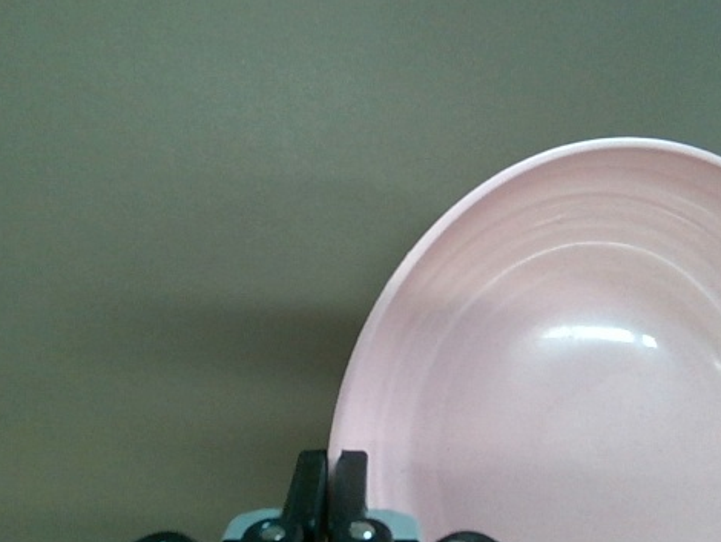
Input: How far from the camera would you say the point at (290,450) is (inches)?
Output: Approx. 11.5in.
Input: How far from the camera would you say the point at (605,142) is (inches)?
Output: Approx. 7.1in.
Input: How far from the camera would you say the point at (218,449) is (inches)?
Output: Approx. 11.4in.
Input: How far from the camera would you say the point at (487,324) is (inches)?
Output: Approx. 7.4in.
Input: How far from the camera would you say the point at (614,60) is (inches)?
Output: Approx. 11.1in.
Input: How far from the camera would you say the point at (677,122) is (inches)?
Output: Approx. 11.3in.
